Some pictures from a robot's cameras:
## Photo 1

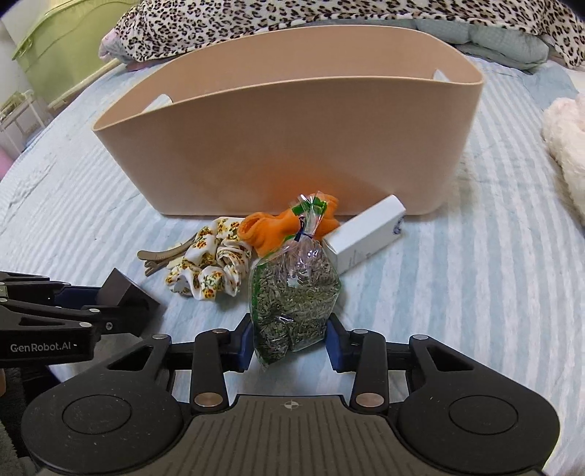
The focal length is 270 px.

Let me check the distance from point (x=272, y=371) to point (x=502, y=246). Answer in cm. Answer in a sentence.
Point (x=502, y=246) lies at a distance from point (x=272, y=371) of about 19.4 cm.
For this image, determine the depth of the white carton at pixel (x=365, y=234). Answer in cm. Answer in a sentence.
The depth of the white carton at pixel (x=365, y=234) is 15.7 cm.
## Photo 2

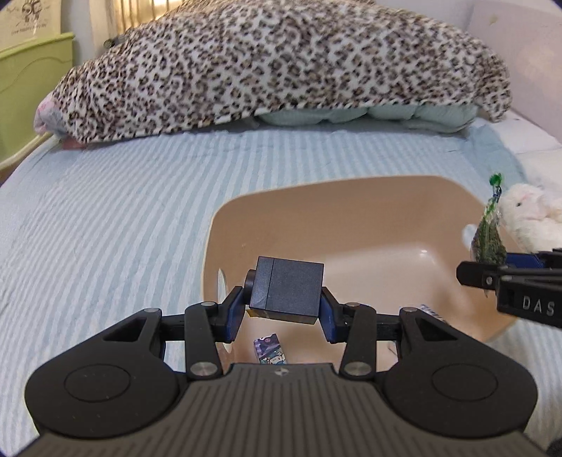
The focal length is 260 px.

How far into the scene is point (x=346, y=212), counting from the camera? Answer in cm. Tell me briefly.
From the lens, point (x=346, y=212) is about 28.5 cm away.
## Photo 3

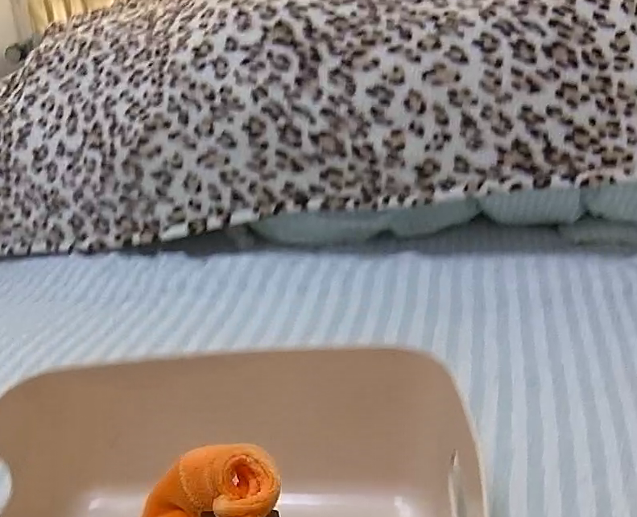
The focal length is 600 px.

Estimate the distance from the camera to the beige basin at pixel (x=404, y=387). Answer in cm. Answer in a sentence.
Looking through the camera, the beige basin at pixel (x=404, y=387) is about 35.1 cm away.
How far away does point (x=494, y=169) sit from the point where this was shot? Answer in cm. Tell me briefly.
The camera is separated from point (x=494, y=169) by 66.8 cm.
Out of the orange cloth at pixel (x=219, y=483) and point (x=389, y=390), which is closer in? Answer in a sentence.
Out of the orange cloth at pixel (x=219, y=483) and point (x=389, y=390), closest to the camera is the orange cloth at pixel (x=219, y=483).
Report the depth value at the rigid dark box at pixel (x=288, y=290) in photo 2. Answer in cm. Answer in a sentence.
The camera is separated from the rigid dark box at pixel (x=288, y=290) in photo 2 by 13.0 cm.
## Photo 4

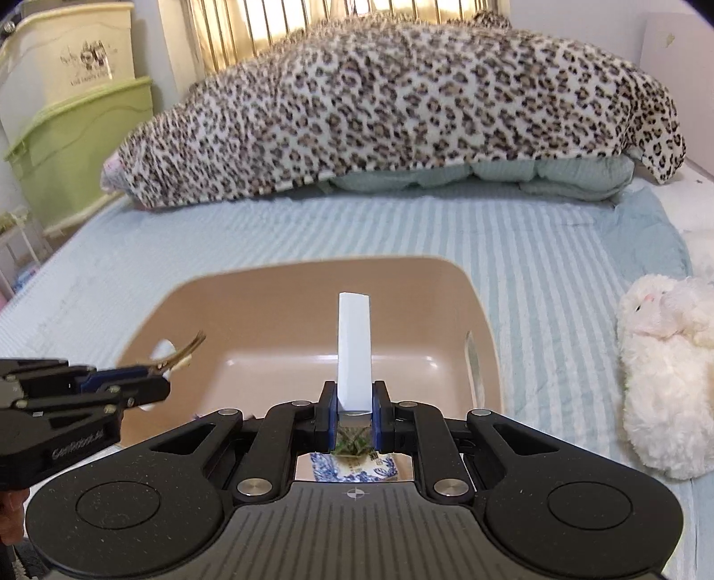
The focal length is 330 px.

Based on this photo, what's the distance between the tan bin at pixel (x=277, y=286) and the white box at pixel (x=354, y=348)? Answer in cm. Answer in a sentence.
The tan bin at pixel (x=277, y=286) and the white box at pixel (x=354, y=348) are 20.5 cm apart.
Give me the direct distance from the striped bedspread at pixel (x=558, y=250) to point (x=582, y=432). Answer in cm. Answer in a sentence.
As the crow flies, the striped bedspread at pixel (x=558, y=250) to point (x=582, y=432) is 30.4 cm.
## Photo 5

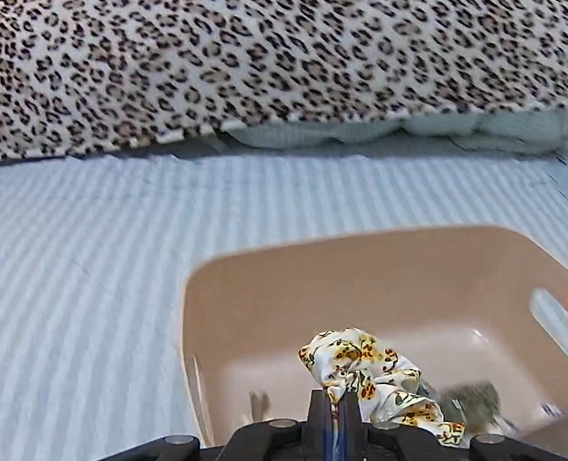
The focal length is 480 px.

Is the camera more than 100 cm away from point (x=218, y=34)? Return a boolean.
False
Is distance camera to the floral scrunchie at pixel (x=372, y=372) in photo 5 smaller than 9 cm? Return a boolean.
False
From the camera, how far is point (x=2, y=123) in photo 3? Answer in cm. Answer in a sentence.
The camera sees point (x=2, y=123) in photo 3 at a depth of 83.0 cm.
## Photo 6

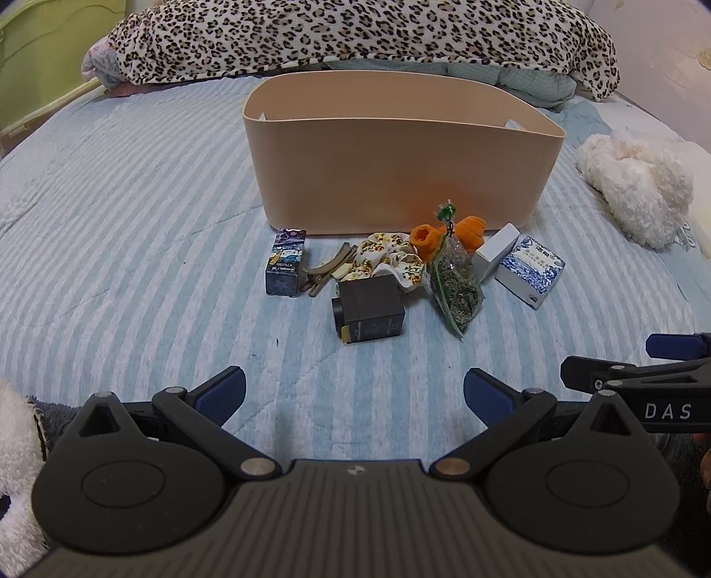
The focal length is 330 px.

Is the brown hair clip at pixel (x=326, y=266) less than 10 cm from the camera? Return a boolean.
False
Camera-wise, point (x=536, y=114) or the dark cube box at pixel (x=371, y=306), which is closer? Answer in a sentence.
In this photo, of point (x=536, y=114) and the dark cube box at pixel (x=371, y=306), the one closer to the camera is the dark cube box at pixel (x=371, y=306).
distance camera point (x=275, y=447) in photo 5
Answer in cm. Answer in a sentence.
Looking through the camera, point (x=275, y=447) in photo 5 is about 9.4 cm away.
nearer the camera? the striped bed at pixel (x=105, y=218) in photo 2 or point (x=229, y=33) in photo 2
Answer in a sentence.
Between point (x=229, y=33) in photo 2 and the striped bed at pixel (x=105, y=218) in photo 2, the nearer to the camera turns out to be the striped bed at pixel (x=105, y=218) in photo 2.
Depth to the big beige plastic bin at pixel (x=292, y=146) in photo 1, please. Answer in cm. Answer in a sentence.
Relative to the camera, the big beige plastic bin at pixel (x=292, y=146) in photo 1 sits at a depth of 14.5 cm.
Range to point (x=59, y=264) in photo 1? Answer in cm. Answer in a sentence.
Point (x=59, y=264) in photo 1 has a depth from the camera of 23.6 cm.
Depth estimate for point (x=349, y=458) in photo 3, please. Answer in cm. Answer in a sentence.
Point (x=349, y=458) in photo 3 lies at roughly 37.5 cm from the camera.
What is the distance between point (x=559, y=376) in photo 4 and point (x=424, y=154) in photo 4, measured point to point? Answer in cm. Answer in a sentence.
As the crow flies, point (x=559, y=376) in photo 4 to point (x=424, y=154) in photo 4 is 45.5 cm.
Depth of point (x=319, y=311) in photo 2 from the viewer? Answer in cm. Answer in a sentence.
The z-distance from the camera to point (x=319, y=311) in photo 2 is 12.6 cm.
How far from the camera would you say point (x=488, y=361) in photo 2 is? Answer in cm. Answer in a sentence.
The estimated depth of point (x=488, y=361) in photo 2 from the camera is 5.0 cm.
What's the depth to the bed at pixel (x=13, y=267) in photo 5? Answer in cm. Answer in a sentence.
The bed at pixel (x=13, y=267) in photo 5 appears at a camera distance of 48.6 cm.
